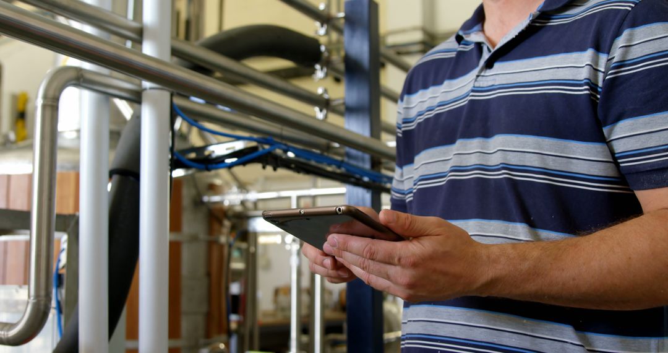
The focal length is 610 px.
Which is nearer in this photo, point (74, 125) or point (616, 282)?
point (616, 282)

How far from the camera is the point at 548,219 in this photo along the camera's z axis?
75 cm

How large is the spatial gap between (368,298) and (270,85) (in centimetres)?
54

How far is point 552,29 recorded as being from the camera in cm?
82

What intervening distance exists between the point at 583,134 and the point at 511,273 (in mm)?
215

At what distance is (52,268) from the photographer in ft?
2.45

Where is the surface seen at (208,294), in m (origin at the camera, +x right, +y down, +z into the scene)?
(-0.42, 0.40, 2.07)

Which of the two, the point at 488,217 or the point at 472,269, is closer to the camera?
the point at 472,269

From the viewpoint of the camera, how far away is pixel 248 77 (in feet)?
4.49

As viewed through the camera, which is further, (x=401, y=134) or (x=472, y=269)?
(x=401, y=134)

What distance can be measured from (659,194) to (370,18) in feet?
3.00

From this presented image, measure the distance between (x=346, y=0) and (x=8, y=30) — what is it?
984 millimetres

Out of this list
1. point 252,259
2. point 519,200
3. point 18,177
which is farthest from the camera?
point 252,259

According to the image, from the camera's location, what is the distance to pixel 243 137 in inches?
45.1

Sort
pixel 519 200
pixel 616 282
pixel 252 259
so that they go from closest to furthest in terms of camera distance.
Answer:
1. pixel 616 282
2. pixel 519 200
3. pixel 252 259

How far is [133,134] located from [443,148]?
0.48m

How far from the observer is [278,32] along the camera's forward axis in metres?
1.51

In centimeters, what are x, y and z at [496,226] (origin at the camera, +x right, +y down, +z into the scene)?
(21, 6, 79)

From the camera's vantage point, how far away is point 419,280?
2.04 feet

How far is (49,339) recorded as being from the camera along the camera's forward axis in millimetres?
1196

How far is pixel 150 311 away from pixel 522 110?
1.78 feet

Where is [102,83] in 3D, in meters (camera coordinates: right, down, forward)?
(-0.30, -0.12, 0.81)

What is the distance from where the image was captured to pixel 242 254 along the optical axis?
262cm
